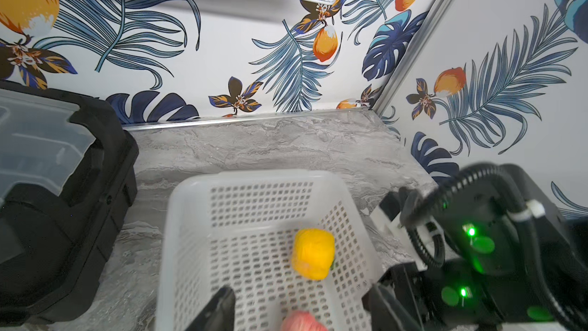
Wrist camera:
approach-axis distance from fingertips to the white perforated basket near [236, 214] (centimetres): 24.3
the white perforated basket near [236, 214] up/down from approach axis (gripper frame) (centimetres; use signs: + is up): -14.8
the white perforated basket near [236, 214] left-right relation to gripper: left
